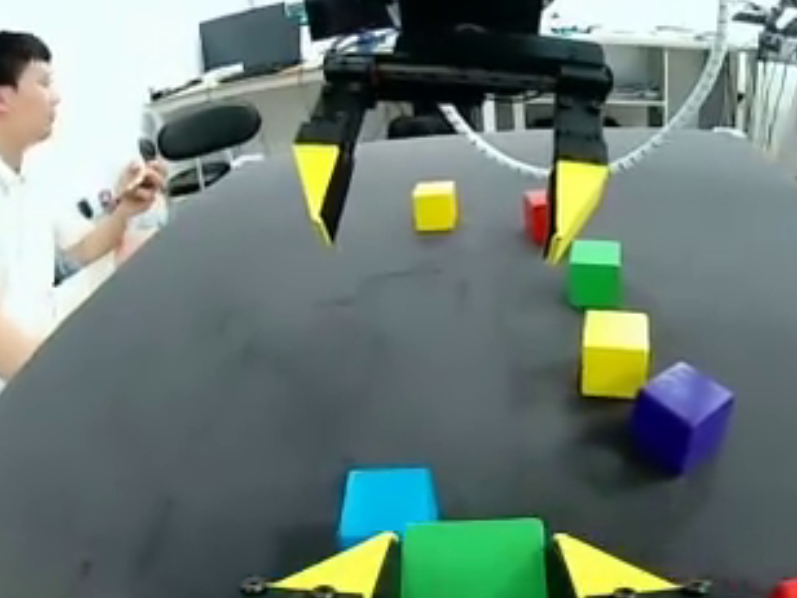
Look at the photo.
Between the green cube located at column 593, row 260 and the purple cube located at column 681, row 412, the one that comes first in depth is the purple cube.
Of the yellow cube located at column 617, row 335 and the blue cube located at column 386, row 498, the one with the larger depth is the yellow cube.
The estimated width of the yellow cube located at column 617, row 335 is 3.0 cm.
